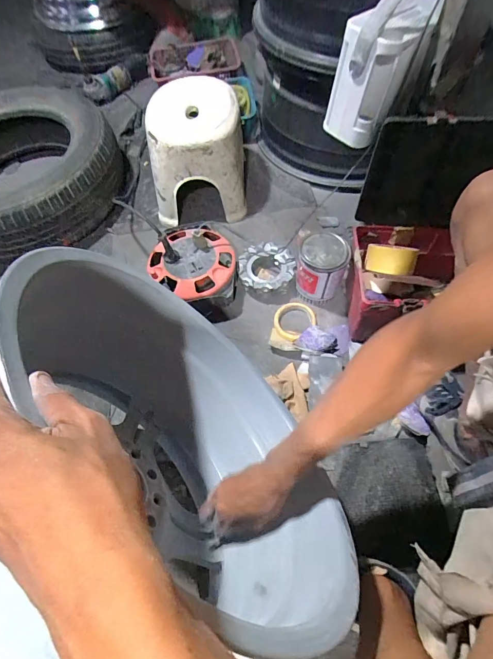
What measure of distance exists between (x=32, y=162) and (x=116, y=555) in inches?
48.59

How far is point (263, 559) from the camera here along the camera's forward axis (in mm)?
424

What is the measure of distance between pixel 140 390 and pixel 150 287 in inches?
7.25

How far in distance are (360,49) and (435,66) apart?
0.383ft

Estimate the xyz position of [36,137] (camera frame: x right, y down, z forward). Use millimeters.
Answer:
(-590, -537, 978)

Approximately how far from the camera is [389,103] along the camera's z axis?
0.575 m

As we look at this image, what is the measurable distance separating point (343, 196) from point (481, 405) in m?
0.645

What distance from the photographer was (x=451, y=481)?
475 mm

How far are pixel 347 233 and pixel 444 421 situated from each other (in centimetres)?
44.5

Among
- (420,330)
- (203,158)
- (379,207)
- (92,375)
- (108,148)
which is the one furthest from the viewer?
(108,148)

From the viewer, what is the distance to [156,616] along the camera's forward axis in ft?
0.394

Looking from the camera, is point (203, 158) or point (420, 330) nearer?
point (420, 330)

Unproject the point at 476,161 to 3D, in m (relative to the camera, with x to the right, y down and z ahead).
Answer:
(0.393, -0.286, 0.620)

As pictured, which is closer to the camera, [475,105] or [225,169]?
[225,169]

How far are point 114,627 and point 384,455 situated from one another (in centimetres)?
60.2

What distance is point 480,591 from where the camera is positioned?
31.7 cm

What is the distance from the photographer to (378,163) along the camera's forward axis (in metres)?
0.618

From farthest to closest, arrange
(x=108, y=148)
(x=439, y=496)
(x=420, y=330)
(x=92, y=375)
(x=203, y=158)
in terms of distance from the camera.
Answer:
1. (x=108, y=148)
2. (x=203, y=158)
3. (x=439, y=496)
4. (x=92, y=375)
5. (x=420, y=330)

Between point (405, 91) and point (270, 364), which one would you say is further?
point (270, 364)

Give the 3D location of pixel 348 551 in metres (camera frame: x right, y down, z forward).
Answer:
(0.112, 0.243, 0.382)

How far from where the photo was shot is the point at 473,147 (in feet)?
1.961

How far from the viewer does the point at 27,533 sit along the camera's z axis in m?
0.135

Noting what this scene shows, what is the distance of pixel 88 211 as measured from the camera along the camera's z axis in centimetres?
85.2
